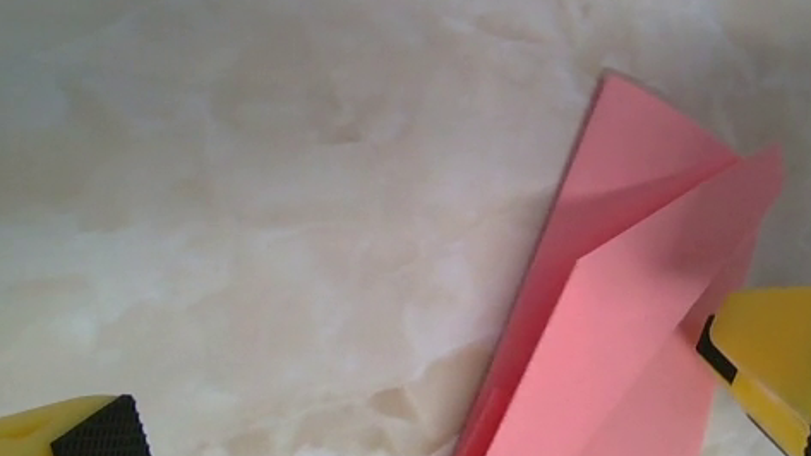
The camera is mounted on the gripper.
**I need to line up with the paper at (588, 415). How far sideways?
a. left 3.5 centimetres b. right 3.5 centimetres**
b

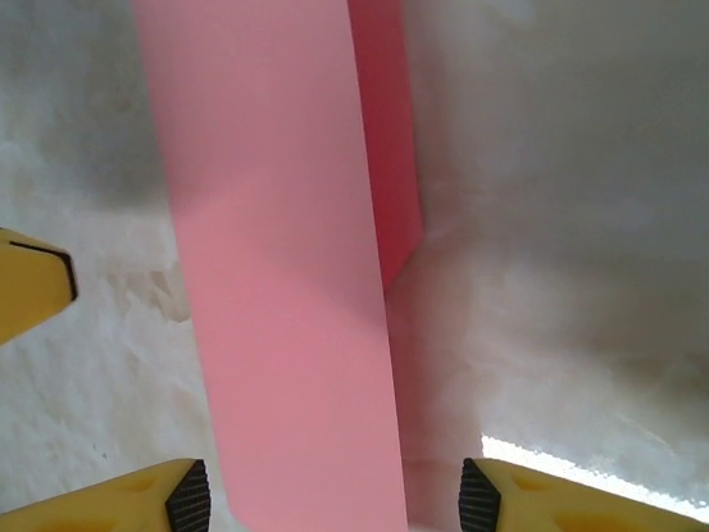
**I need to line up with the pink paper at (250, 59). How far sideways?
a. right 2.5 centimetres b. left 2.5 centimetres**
b

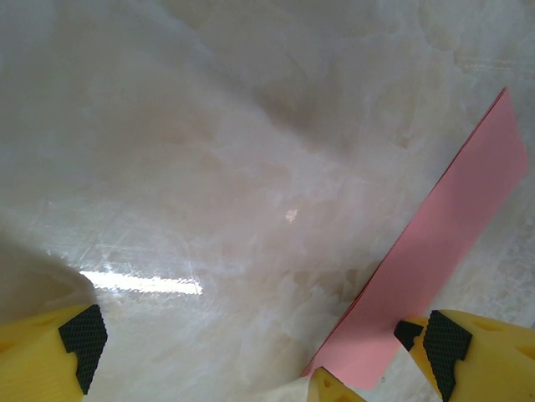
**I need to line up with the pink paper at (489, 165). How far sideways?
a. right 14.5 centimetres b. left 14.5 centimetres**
a

